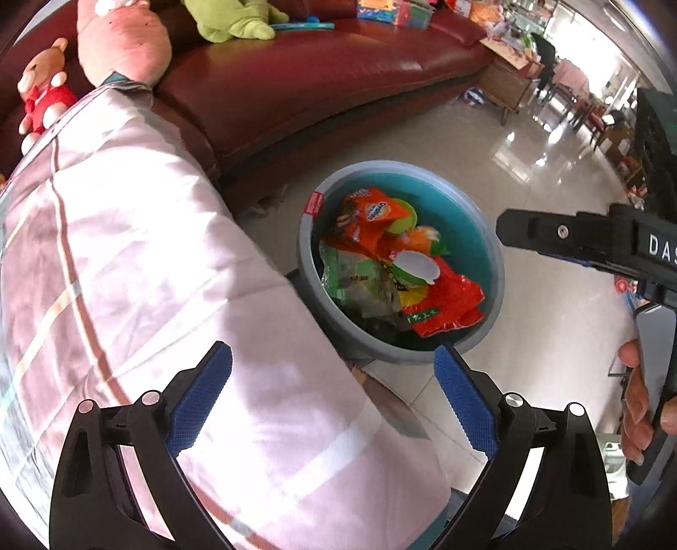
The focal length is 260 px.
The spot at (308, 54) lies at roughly 44.8 centimeters from the camera.
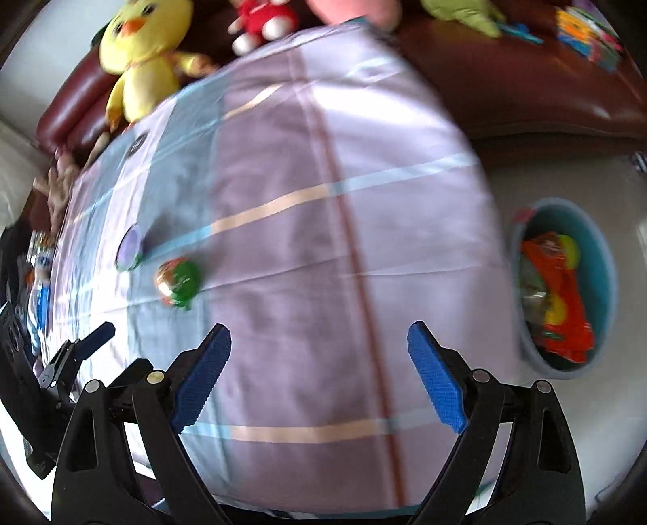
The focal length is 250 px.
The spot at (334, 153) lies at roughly 23.8 centimeters from the camera.
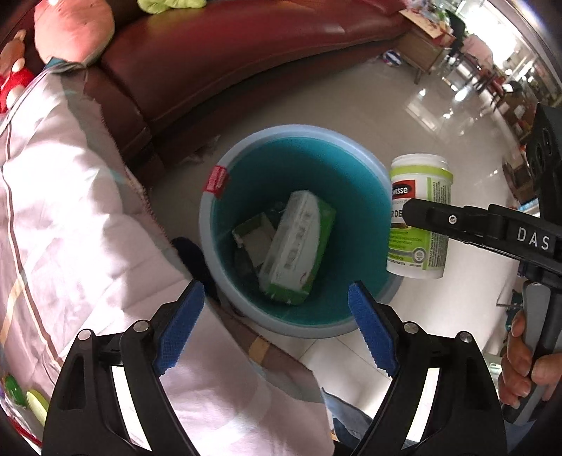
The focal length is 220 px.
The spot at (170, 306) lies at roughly 8.3 centimeters from the camera.
